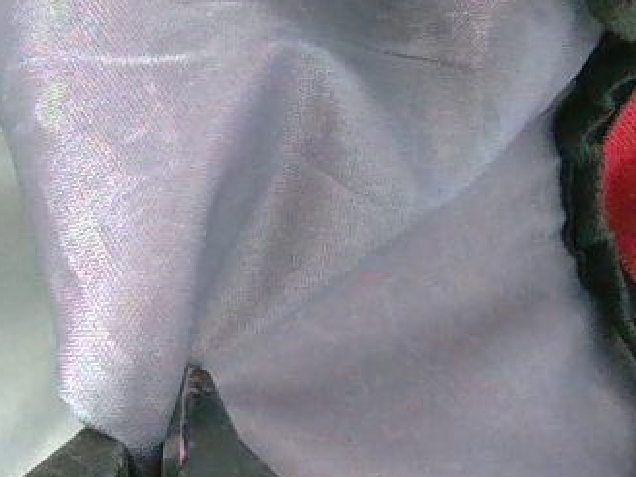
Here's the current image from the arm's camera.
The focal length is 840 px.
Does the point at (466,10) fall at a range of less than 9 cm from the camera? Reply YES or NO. NO
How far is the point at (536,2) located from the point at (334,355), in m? 0.087 m
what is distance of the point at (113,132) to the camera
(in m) 0.129 m
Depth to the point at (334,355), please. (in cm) 17.3 cm
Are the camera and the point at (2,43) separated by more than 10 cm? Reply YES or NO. YES
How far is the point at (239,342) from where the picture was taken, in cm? 15.0 cm
